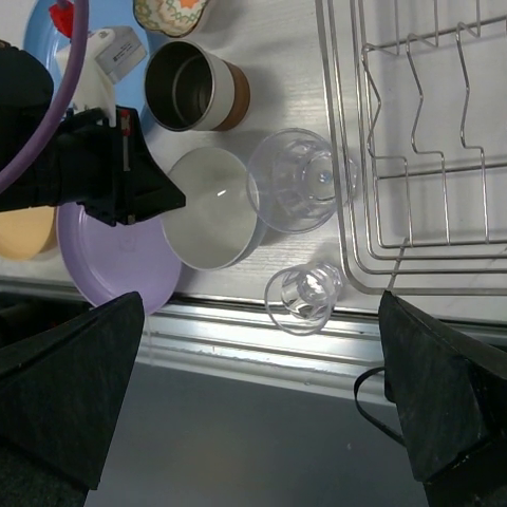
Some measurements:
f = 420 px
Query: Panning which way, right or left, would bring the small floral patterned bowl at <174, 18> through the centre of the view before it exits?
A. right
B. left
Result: B
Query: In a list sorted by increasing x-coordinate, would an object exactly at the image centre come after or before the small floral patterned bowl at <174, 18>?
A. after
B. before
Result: A
